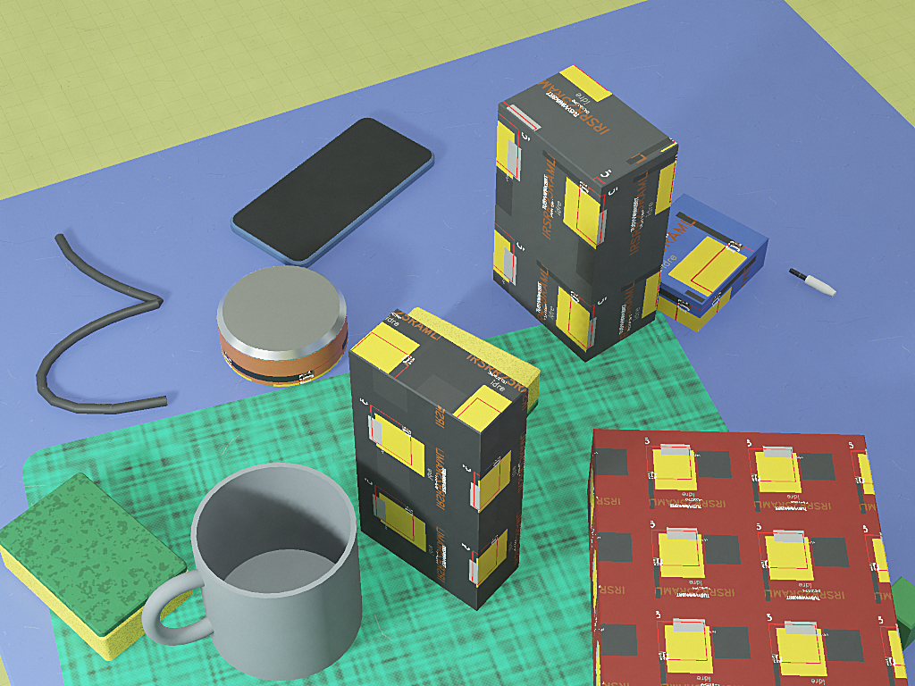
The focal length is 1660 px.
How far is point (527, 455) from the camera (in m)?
1.051
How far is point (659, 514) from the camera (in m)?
0.944
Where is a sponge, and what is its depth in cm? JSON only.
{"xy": [90, 563], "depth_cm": 95.7}
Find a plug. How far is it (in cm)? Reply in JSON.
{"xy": [814, 283], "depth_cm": 114.5}
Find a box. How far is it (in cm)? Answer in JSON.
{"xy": [581, 210], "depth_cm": 101.4}
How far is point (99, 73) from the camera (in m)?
2.551
